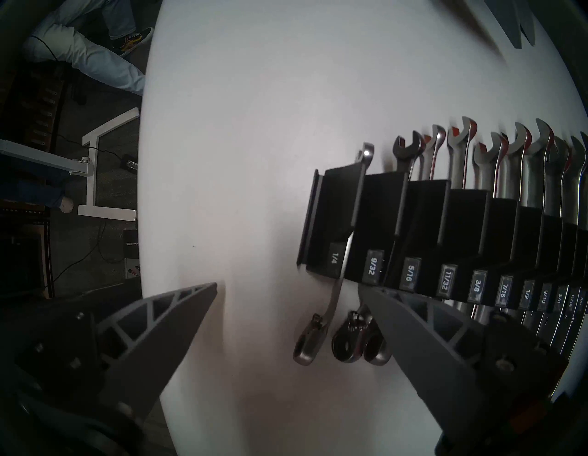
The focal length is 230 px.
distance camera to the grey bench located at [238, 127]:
14 centimeters
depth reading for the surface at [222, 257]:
13 centimeters
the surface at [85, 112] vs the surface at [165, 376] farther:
the surface at [85, 112]
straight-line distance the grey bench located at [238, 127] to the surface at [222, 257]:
8 centimeters
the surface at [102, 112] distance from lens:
116 centimeters
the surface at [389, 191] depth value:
10 centimeters
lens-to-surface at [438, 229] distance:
10 centimeters
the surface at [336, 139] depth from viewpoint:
13 centimeters
